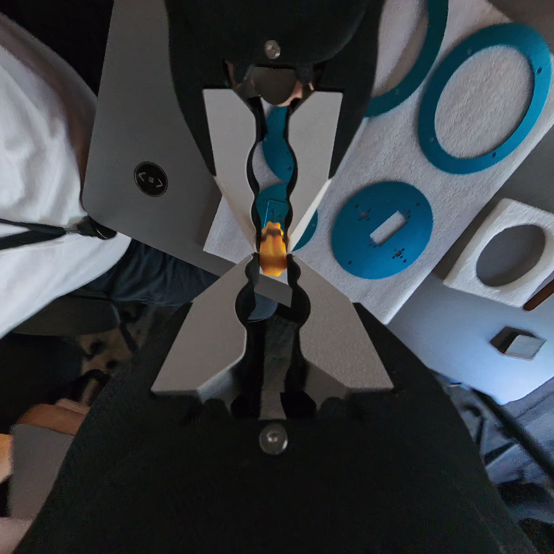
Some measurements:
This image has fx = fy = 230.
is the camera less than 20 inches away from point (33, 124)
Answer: Yep
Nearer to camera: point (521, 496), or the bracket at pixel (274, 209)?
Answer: The bracket at pixel (274, 209)
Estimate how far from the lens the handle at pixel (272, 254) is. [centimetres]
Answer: 13.9 centimetres
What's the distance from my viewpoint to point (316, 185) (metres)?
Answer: 0.139 metres
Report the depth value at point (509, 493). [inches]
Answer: 46.5 inches
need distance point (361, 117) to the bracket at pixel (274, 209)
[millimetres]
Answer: 156 millimetres
